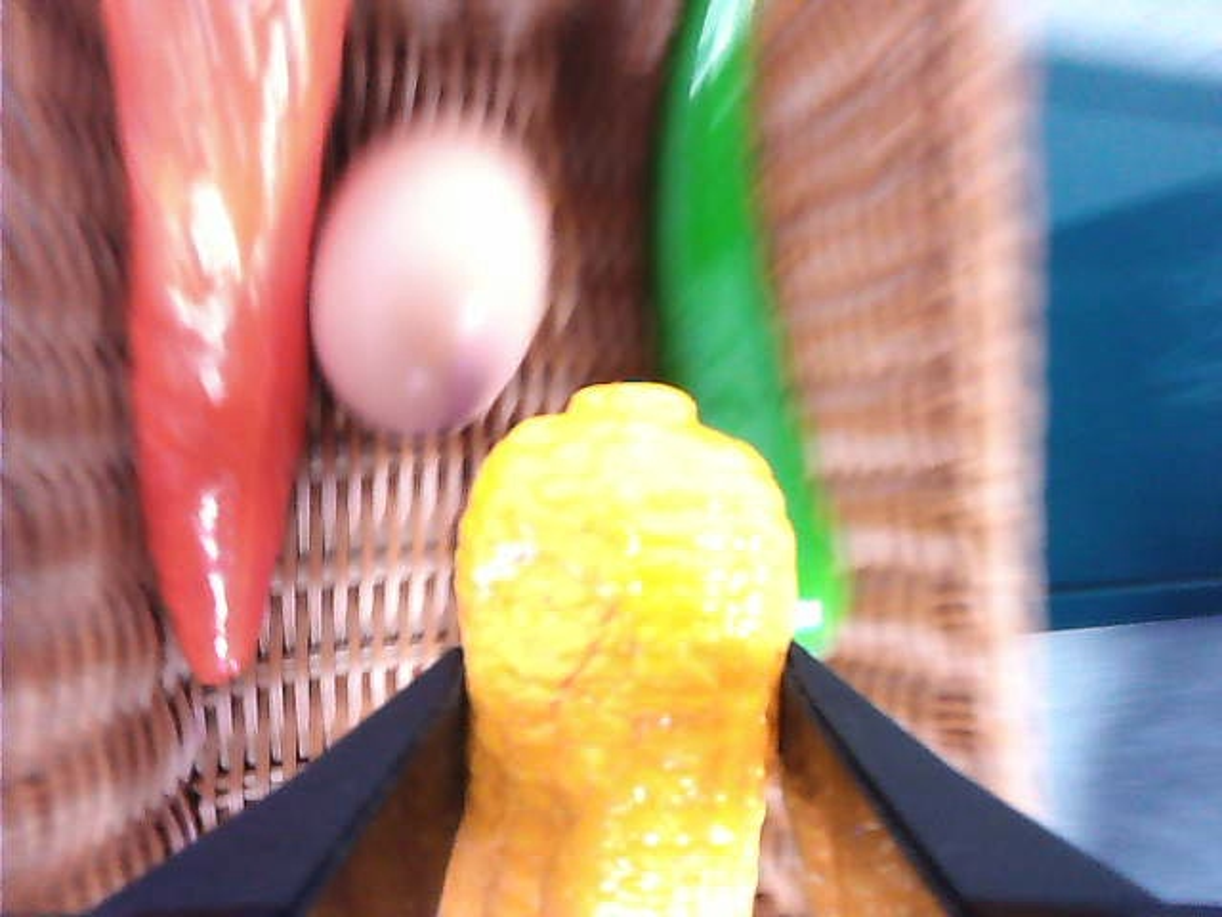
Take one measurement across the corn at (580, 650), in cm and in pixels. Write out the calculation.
Actual size ≈ 3.8 cm
Edges: (462, 645), (784, 661)
Apparent size = sqrt((784 - 462)^2 + (661 - 645)^2) = 322 px
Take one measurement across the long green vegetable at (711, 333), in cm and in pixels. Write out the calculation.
Actual size ≈ 2.5 cm
Edges: (661, 341), (777, 323)
Apparent size = sqrt((777 - 661)^2 + (341 - 323)^2) = 117 px
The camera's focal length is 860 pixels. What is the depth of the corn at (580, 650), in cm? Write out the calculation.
Depth = focal length * actual size / apparent size = 860 * 3.8 / 322 = 10.1 cm
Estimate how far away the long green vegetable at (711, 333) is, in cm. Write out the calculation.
Depth = focal length * actual size / apparent size = 860 * 2.5 / 117 = 18.4 cm
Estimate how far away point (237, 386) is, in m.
0.15
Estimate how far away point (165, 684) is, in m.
0.17
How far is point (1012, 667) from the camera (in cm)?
17.3
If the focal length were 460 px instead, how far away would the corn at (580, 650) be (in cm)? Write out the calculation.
Depth = focal length * actual size / apparent size = 460 * 3.8 / 322 = 5.4 cm
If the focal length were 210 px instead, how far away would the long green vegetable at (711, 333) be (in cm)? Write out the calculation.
Depth = focal length * actual size / apparent size = 210 * 2.5 / 117 = 4.5 cm
